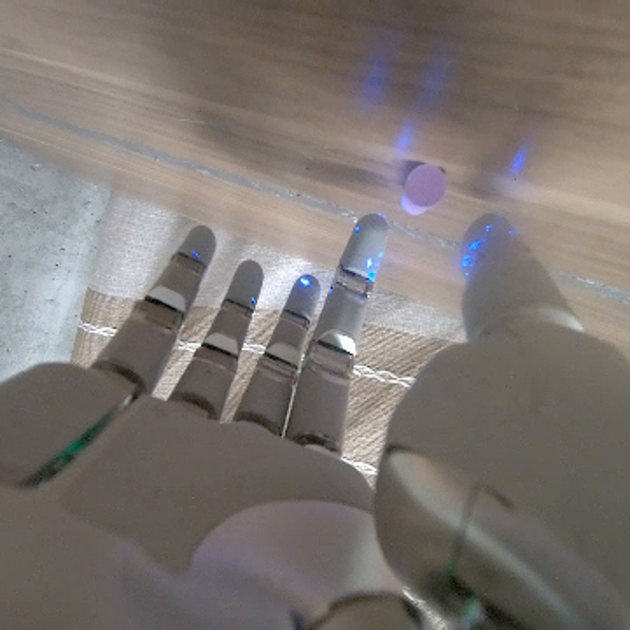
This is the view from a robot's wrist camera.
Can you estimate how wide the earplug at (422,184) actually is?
15 mm.
